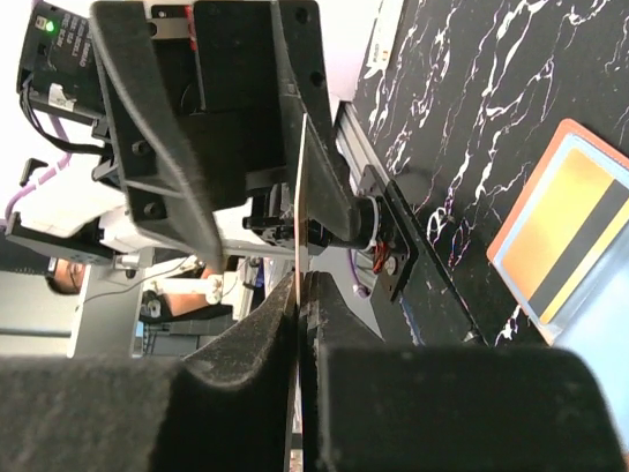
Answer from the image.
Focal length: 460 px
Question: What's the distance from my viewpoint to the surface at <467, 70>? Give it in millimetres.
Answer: 377

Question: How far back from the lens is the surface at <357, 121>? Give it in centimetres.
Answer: 67.5

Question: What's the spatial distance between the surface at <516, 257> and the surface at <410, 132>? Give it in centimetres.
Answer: 23.9

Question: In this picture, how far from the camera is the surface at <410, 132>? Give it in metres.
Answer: 0.479

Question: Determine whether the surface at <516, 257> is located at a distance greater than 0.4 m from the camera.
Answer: nope

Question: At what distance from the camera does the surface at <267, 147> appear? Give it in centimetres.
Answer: 23.9

